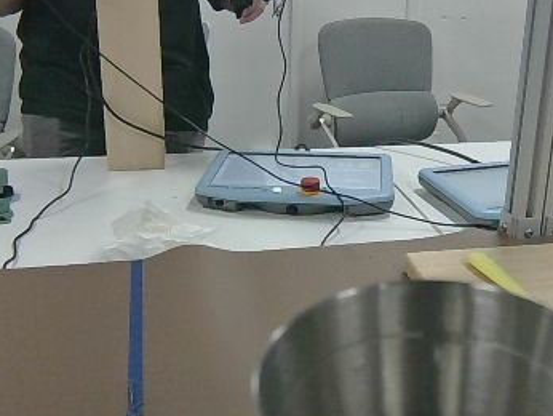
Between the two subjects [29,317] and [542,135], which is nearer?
[29,317]

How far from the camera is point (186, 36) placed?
5.173 feet

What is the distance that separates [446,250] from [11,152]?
145.4 centimetres

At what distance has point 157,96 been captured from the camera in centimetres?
125.9

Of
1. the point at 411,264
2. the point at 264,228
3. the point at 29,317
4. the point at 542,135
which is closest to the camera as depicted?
the point at 29,317

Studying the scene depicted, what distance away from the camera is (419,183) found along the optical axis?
1.218 m

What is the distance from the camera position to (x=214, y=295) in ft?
2.093

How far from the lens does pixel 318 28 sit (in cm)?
256.0

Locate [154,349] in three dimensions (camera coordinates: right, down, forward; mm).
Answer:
(-88, 103, 559)

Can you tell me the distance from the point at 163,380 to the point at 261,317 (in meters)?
0.106

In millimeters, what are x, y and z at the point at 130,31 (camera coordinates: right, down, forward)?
(-233, -284, 1215)

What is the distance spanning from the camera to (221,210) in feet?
3.617

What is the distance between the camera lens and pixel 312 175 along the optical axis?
3.830 ft

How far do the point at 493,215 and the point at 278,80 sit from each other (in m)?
1.666

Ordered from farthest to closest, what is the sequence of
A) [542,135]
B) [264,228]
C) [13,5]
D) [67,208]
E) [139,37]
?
[13,5] → [139,37] → [67,208] → [264,228] → [542,135]

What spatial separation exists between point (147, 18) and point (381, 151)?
47.3cm

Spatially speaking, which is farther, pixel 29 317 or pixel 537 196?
pixel 537 196

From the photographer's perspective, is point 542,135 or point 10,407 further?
point 542,135

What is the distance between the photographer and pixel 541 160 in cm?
70.6

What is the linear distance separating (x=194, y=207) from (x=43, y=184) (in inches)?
10.29

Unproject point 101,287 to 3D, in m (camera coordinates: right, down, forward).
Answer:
(-0.147, 0.067, 0.653)

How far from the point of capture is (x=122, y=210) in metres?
1.109

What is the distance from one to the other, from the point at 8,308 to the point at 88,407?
16.2 cm
